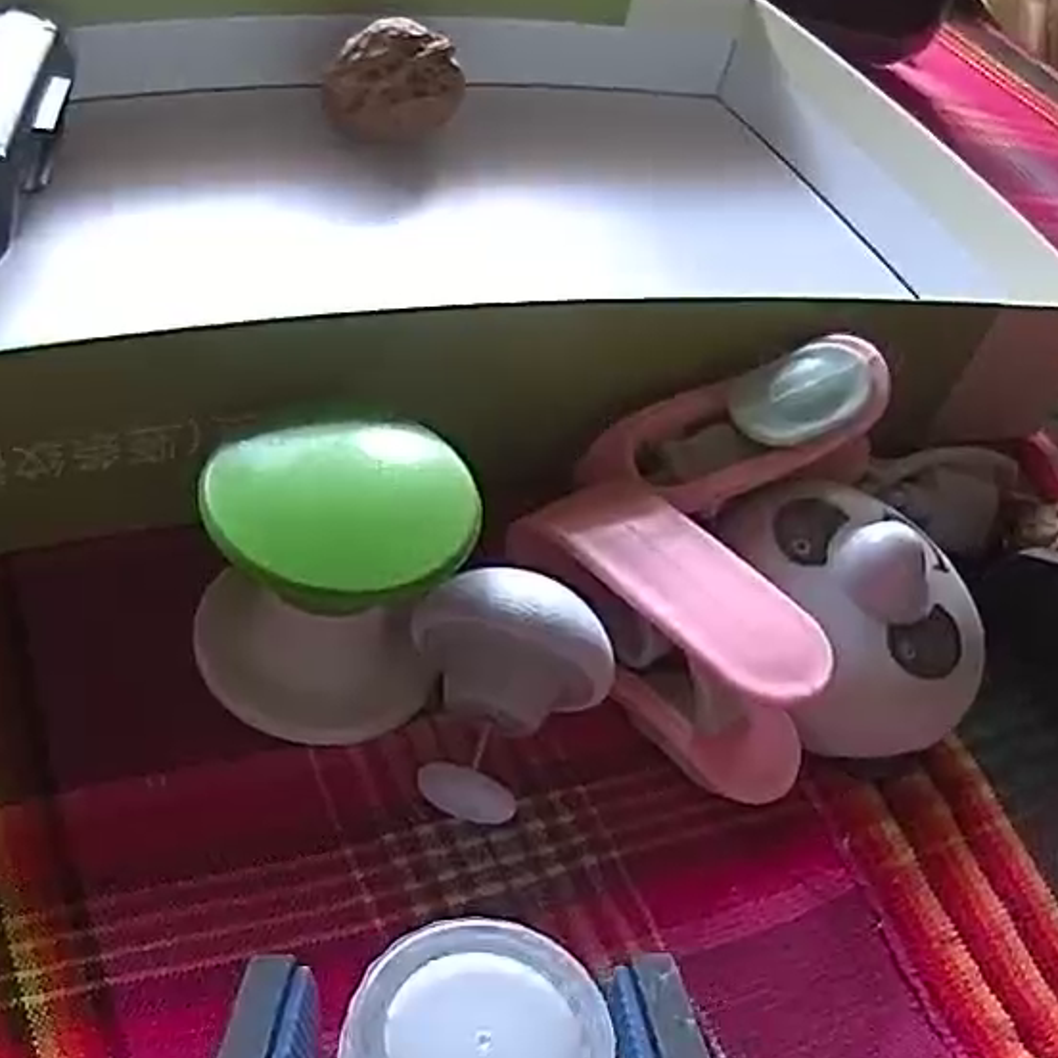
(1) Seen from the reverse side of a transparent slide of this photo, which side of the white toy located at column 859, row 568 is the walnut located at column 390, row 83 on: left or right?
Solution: Right.
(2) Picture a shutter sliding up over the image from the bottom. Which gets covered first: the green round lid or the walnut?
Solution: The green round lid.
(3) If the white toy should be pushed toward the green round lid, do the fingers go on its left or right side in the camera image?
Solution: Right.
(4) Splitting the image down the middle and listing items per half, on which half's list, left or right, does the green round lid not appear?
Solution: Right.
